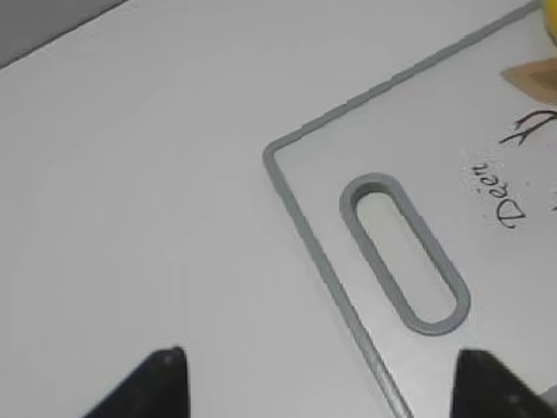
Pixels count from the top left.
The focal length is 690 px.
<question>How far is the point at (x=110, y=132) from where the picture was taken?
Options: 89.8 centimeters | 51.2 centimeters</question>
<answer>51.2 centimeters</answer>
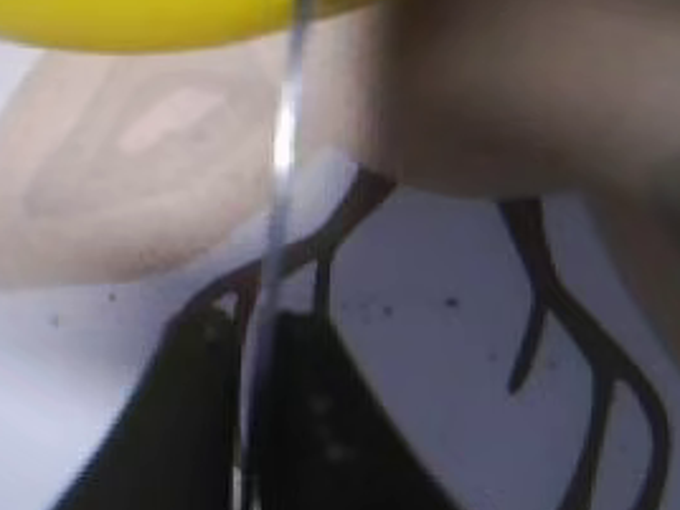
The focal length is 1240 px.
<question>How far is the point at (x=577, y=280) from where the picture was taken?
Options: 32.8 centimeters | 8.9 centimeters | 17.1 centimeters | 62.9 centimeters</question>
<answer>17.1 centimeters</answer>
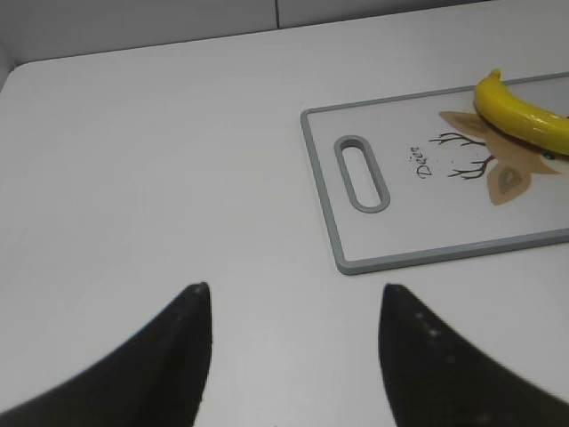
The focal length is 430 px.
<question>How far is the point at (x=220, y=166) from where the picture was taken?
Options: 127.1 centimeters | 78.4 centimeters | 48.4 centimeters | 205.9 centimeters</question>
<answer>48.4 centimeters</answer>
